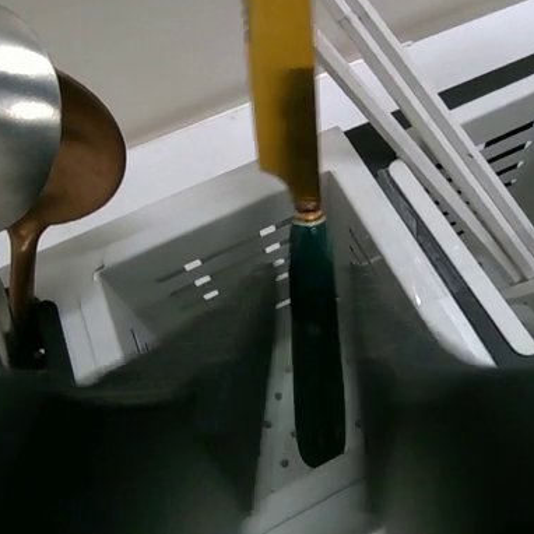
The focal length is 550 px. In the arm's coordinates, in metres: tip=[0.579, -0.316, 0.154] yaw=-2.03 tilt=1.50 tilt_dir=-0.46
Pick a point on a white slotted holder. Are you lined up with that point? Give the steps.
White slotted holder: pixel (167, 277)
Spot straight below the gripper: (309, 275)
Gap right in the image: about -0.045 m
Gap up in the image: about 0.009 m
Image right, in the arm's axes = (cos(yaw), sin(yaw)) = (cos(-2.03), sin(-2.03)) = (-0.443, -0.896)
Image up, in the arm's axes = (-sin(yaw), cos(yaw)) = (0.896, -0.443)
Move = gap right * image right + gap up * image up = -0.045 * (-0.443, -0.896) + 0.009 * (0.896, -0.443) = (0.028, 0.036) m
Goal = tip + move = (0.579, -0.316) + (0.028, 0.036) = (0.607, -0.280) m
Distance to move = sqrt(0.028^2 + 0.036^2) = 0.046 m
Lined up (within 0.02 m)? 0.046 >= 0.02, so no
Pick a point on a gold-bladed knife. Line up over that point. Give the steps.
Gold-bladed knife: pixel (278, 41)
Spot straight below the gripper: (309, 275)
Gap right in the image: about -0.003 m
Gap up in the image: about 0.028 m
Image right, in the arm's axes = (cos(yaw), sin(yaw)) = (cos(-2.03), sin(-2.03)) = (-0.443, -0.896)
Image up, in the arm's axes = (-sin(yaw), cos(yaw)) = (0.896, -0.443)
Move = gap right * image right + gap up * image up = -0.003 * (-0.443, -0.896) + 0.028 * (0.896, -0.443) = (0.026, -0.010) m
Goal = tip + move = (0.579, -0.316) + (0.026, -0.010) = (0.605, -0.326) m
Distance to move = sqrt(0.026^2 + (-0.010)^2) = 0.028 m
Already lined up (within 0.02 m)? 0.028 >= 0.02, so no
